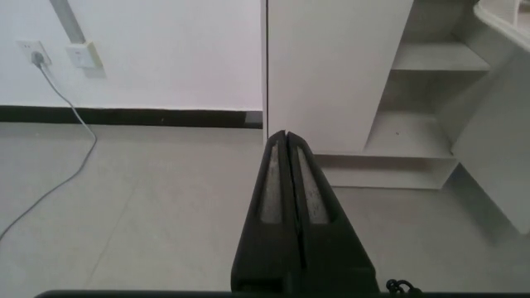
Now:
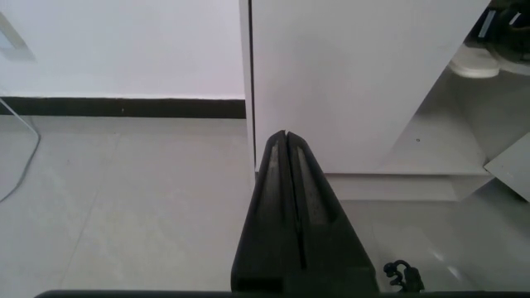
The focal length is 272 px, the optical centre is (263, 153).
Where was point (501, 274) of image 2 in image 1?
[478, 244]
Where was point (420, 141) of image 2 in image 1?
[399, 132]
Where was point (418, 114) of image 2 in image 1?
[397, 114]
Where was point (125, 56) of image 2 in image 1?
[172, 75]
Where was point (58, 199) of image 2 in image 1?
[110, 182]
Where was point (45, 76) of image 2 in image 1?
[110, 91]
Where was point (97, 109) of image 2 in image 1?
[144, 119]
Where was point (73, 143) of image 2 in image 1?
[123, 143]
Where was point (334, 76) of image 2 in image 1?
[322, 68]
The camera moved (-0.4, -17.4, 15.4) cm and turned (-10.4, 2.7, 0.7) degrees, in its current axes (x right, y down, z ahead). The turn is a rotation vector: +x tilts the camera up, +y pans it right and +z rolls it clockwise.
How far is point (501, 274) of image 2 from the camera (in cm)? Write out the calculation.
Match in image 1: (478, 244)
Lens distortion: small
Corrected for the turn = (478, 244) rotated by (10.4, -2.7, -0.7) degrees = (451, 187)
Shift in y = 187 - 274 = -87 px
Pixels from centre = 187 - 153 = 34 px
Depth = (focal length · move down - pixels from centre · move ahead) / shift = (272 · (-17.4) - 34 · 15.4) / (-87) = (-4732.8 - 523.6) / (-87) = -5256.4 / (-87) = 60.4 cm
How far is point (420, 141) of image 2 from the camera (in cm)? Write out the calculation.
Match in image 1: (399, 132)
Lens distortion: small
Corrected for the turn = (399, 132) rotated by (10.4, -2.7, -0.7) degrees = (387, 80)
Shift in y = 80 - 141 = -61 px
Pixels from centre = 80 - 153 = -73 px
Depth = (focal length · move down - pixels from centre · move ahead) / shift = (272 · (-17.4) - (-73) · 15.4) / (-61) = (-4732.8 - (-1124.2)) / (-61) = -3608.6 / (-61) = 59.2 cm
